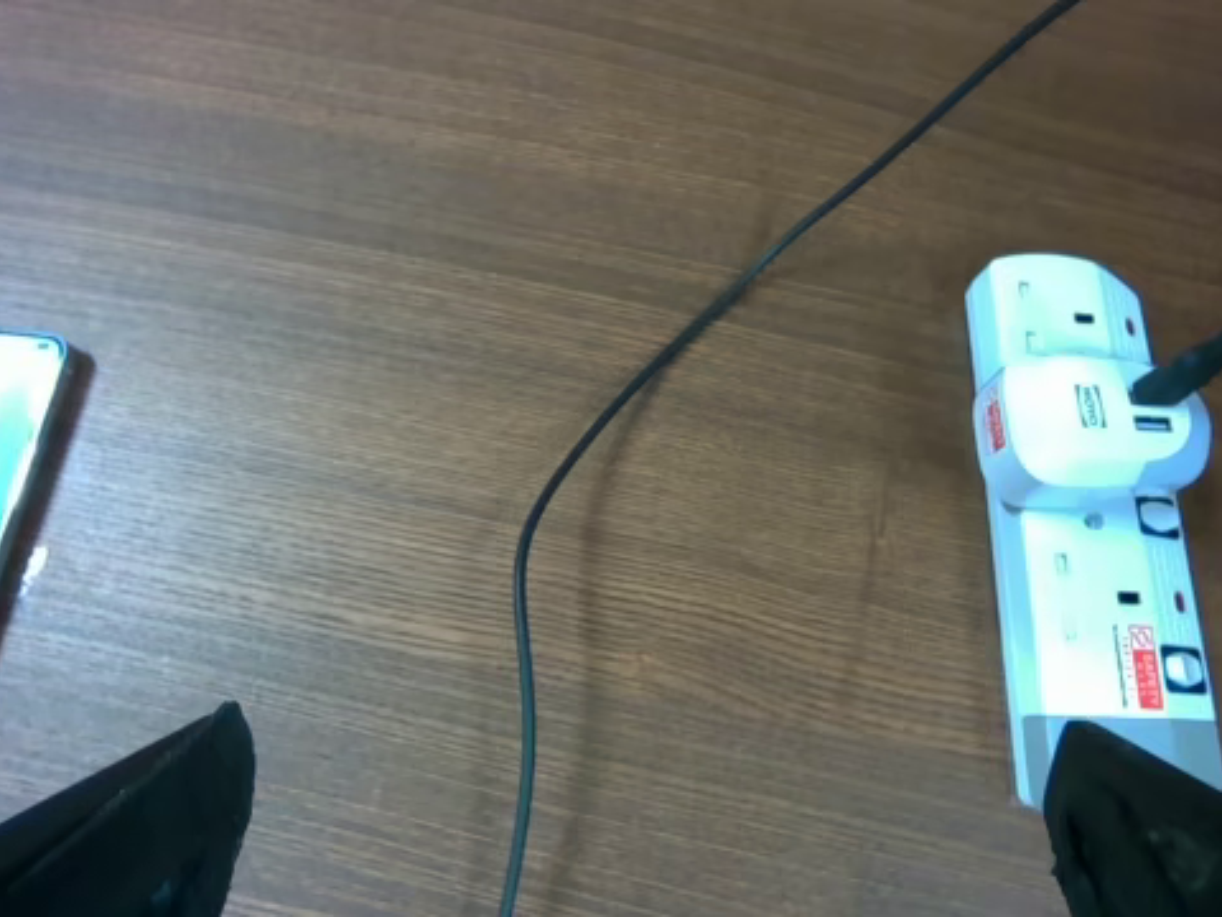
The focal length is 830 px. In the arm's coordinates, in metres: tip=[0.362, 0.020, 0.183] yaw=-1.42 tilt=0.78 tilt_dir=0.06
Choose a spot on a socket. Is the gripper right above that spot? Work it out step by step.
Socket: at (1093, 569)
Spot straight below the gripper: (599, 756)
Gap right in the image ≈ 0.166 m
Gap up in the image ≈ 0.061 m
Image right, in the arm's axes = (cos(yaw), sin(yaw)) = (cos(-1.42), sin(-1.42)) = (0.150, -0.989)
Image up, in the arm's axes = (-sin(yaw), cos(yaw)) = (0.989, 0.150)
Move = gap right * image right + gap up * image up = 0.166 * (0.150, -0.989) + 0.061 * (0.989, 0.150) = (0.085, -0.155) m
Target = tip + move = (0.362, 0.020) + (0.085, -0.155) = (0.447, -0.135) m
Length of the move = sqrt(0.085^2 + (-0.155)^2) = 0.177 m
Lined up (within 0.02 m)? 0.177 >= 0.02, so no
